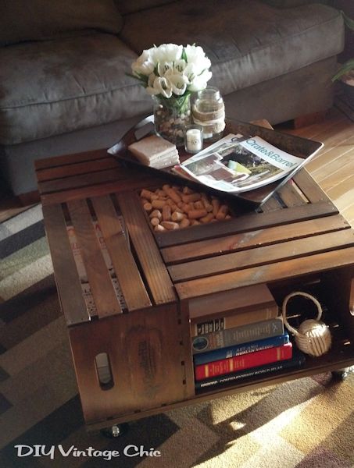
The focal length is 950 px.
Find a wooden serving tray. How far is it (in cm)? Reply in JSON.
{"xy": [230, 128], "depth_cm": 279.0}
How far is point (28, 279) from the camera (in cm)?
293.3
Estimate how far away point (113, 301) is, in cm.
221.6
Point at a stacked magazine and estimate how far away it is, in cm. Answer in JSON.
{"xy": [238, 164], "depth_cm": 262.6}
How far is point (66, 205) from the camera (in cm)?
254.5
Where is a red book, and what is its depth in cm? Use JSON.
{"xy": [244, 362], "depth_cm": 239.9}
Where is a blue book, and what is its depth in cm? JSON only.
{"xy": [252, 372], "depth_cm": 240.4}
